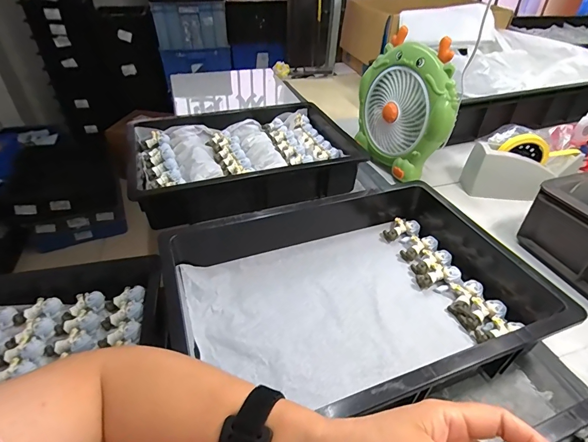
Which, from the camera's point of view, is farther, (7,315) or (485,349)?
(7,315)

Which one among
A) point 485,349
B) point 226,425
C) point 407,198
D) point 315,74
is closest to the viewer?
point 226,425

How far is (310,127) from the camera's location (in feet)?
2.73

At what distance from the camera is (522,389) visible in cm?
40.9

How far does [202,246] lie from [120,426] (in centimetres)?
26.8

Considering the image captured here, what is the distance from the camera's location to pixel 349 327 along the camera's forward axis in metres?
0.46

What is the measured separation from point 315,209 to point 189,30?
217.6cm

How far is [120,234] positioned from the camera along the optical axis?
6.880 feet

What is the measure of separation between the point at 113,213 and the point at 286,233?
1826mm

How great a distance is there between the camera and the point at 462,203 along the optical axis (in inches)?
26.33

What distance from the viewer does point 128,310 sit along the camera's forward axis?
553mm

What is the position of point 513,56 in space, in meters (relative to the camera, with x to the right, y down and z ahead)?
(0.650, -0.488, 1.032)

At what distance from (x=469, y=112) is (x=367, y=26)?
2.164ft

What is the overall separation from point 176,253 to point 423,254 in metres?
0.37

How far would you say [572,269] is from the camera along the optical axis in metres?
0.52

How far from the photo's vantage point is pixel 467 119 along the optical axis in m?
0.83

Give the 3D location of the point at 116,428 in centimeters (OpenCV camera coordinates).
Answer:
(-12.7, 14.8, 24.9)

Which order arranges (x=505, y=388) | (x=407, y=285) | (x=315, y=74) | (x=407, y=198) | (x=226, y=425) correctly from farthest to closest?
1. (x=315, y=74)
2. (x=407, y=198)
3. (x=407, y=285)
4. (x=505, y=388)
5. (x=226, y=425)

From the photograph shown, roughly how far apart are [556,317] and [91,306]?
0.64 m

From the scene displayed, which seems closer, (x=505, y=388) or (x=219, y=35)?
(x=505, y=388)

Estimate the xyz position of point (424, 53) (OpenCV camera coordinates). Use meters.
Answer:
(0.235, -0.300, 0.626)

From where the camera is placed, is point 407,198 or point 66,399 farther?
point 407,198

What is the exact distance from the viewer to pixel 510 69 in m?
1.03
